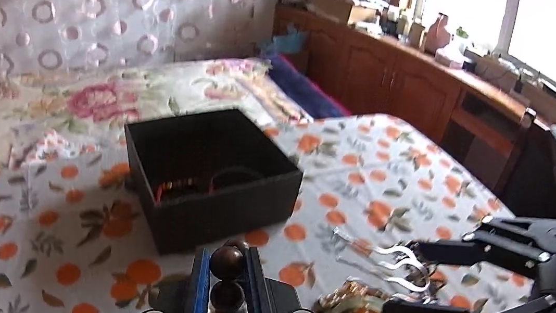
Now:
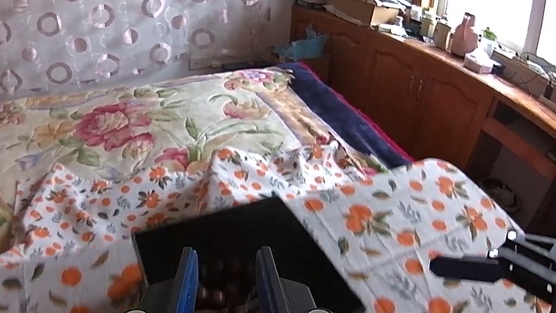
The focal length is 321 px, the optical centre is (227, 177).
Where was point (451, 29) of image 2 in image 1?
[425, 28]
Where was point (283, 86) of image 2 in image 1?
[261, 74]
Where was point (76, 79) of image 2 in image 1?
[65, 66]
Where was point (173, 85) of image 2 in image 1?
[159, 69]
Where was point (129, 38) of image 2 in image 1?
[119, 29]
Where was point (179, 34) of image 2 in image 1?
[166, 27]
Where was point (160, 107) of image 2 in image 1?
[146, 87]
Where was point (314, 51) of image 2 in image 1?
[294, 46]
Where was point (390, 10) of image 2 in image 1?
[368, 9]
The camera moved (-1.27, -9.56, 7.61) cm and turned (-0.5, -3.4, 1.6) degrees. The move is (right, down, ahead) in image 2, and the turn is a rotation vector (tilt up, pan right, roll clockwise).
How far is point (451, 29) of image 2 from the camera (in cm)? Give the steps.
Same point in image 1: (425, 28)
Lens distortion: too large to triangulate
Depth by eye ≈ 121.5 cm
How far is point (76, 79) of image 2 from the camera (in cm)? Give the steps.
Same point in image 1: (65, 66)
Lens distortion: too large to triangulate
Depth by eye ≈ 178.8 cm
